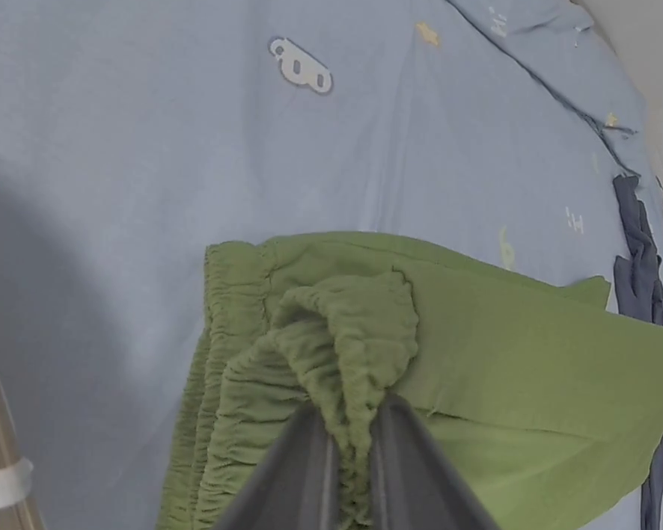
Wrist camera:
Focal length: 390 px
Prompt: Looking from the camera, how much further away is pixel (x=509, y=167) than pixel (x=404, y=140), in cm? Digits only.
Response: 9.2

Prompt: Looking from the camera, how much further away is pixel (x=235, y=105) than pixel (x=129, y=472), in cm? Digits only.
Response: 6.2

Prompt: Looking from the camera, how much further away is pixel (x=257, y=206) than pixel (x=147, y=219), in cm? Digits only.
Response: 3.4

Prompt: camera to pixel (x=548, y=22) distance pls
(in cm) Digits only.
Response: 48.4

